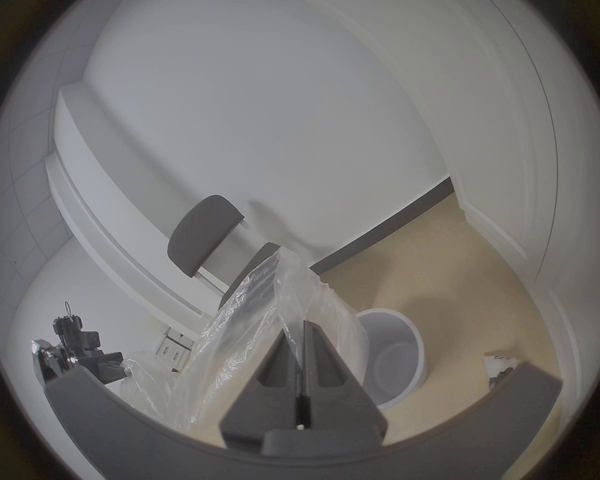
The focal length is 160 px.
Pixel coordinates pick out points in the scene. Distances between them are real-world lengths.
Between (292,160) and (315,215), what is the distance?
0.291 metres

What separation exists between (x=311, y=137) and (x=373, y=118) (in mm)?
268

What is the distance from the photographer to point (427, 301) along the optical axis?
0.450 metres

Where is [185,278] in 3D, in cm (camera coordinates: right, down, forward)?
(-70.9, 23.2, 85.1)

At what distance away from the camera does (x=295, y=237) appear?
90.6 cm

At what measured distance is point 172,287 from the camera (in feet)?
3.177

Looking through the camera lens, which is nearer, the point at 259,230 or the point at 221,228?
the point at 221,228

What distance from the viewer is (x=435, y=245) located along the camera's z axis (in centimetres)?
55.1

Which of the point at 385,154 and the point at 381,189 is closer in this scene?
the point at 385,154

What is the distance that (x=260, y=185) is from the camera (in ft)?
2.471

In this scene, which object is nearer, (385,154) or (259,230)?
(385,154)

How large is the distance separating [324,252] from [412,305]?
547 mm

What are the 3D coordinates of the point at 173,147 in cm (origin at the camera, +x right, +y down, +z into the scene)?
(-68.8, -50.2, 65.6)

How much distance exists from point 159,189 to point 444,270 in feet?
4.635

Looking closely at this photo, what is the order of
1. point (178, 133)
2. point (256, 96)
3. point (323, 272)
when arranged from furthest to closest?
point (323, 272) > point (178, 133) > point (256, 96)

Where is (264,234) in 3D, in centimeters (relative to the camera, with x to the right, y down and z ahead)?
(-20.4, -3.4, 91.8)

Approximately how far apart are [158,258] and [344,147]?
1.172m

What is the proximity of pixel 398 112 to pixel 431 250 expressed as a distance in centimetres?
58.0

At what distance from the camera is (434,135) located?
1.123 ft

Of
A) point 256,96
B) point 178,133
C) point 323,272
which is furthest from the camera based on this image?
point 323,272

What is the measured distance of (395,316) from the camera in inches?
12.00

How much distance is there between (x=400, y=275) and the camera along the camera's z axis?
0.606 metres

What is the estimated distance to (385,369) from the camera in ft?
1.299
